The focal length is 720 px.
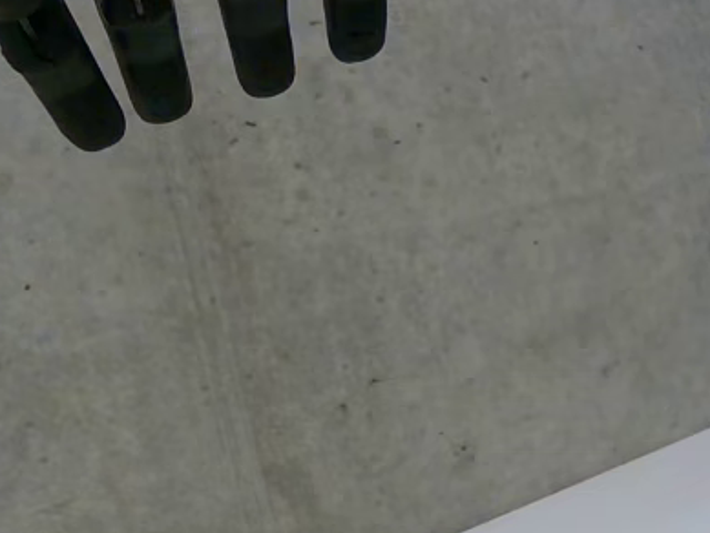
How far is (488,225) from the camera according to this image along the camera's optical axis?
0.750 m

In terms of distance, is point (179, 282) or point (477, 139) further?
point (477, 139)

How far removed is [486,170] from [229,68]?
0.279 meters

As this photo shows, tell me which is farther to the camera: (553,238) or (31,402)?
(553,238)

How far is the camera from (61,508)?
1.814ft

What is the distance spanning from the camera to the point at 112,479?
0.571m

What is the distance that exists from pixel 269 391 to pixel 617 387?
0.400m

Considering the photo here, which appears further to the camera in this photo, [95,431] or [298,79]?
[298,79]

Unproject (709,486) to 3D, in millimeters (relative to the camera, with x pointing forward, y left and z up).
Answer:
(652, -336, -208)

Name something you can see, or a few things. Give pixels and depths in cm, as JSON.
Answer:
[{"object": "grey concrete wall", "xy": [340, 340], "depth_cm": 66.7}]

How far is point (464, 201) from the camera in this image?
74.2 centimetres

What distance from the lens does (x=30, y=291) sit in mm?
572

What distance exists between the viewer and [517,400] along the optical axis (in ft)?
2.400

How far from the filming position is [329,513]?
2.084 feet

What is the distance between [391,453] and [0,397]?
33.8 cm

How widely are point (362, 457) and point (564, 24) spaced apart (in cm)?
53.7

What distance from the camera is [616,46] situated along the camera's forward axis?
2.807 feet

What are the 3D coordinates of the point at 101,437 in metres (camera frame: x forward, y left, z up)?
(0.574, 0.205, -0.138)
